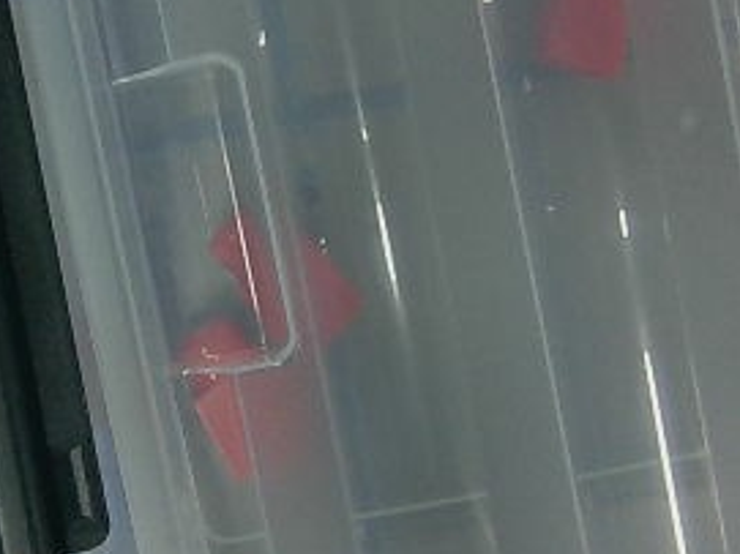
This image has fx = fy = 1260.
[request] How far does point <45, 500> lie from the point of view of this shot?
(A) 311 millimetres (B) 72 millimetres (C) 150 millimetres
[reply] A
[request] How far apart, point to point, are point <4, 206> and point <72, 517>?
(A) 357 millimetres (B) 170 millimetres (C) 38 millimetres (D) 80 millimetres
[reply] D
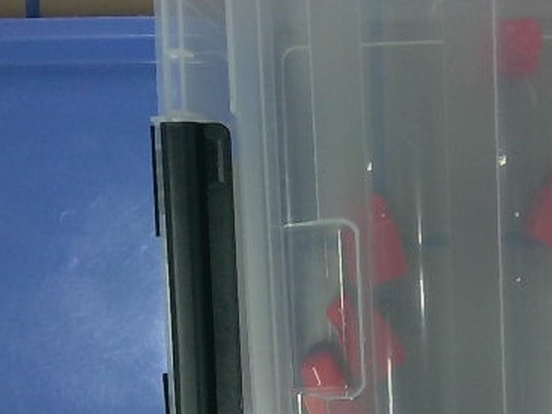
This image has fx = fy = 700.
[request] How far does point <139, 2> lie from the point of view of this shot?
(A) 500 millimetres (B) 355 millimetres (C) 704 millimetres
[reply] A
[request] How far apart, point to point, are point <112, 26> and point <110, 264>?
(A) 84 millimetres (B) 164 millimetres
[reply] B
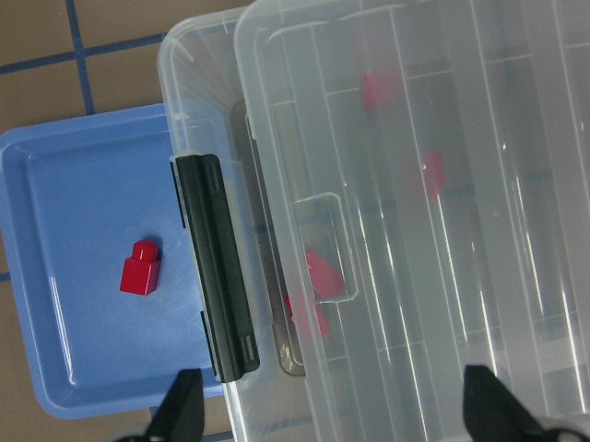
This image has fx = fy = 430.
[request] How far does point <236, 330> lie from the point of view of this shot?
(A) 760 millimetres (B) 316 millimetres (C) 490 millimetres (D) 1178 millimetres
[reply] B
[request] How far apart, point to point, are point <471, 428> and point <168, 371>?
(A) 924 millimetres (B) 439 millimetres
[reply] B
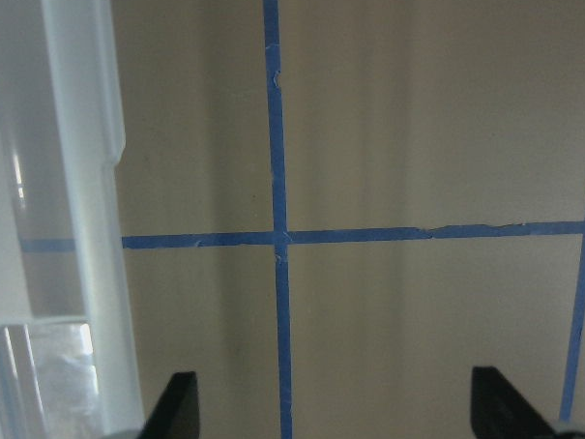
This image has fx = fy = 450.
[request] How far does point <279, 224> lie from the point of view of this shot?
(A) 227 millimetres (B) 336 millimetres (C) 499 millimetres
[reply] B
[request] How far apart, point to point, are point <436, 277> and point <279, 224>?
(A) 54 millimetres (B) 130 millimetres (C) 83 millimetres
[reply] B
